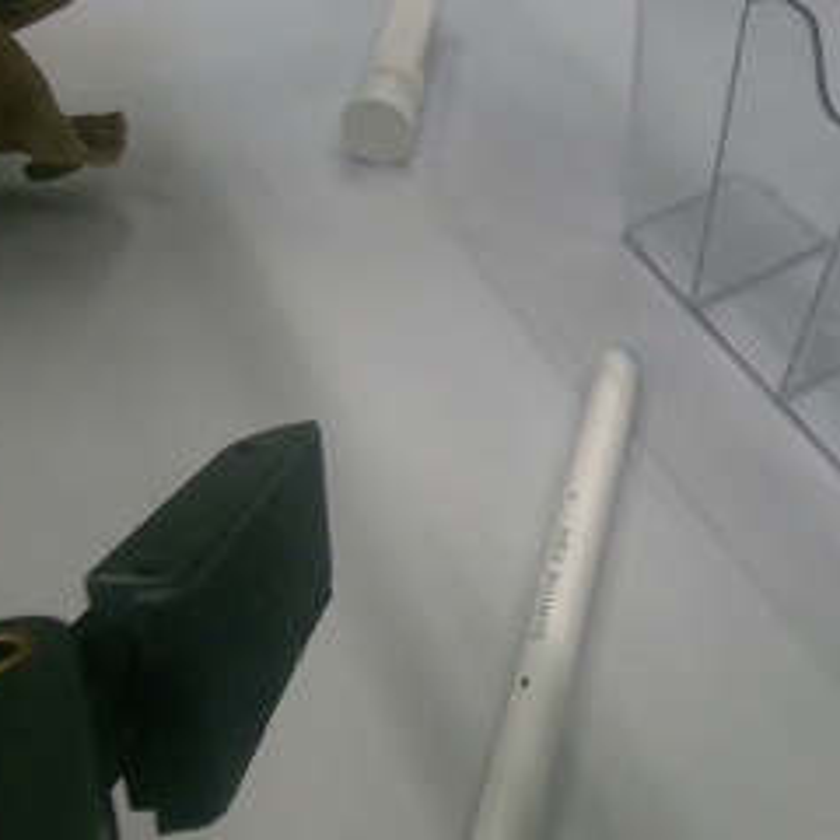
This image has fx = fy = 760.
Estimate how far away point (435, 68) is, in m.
0.31
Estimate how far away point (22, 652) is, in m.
0.06
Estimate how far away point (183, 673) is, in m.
0.07
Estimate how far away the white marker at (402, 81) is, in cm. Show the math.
True span ≈ 2.2 cm
Endpoints: (368, 73), (426, 87)
Span in the image = sqrt((426 - 368)^2 + (87 - 73)^2) = 60 px
Depth = focal length * true span / span in the image = 760 * 2.2 / 60 = 27.9 cm
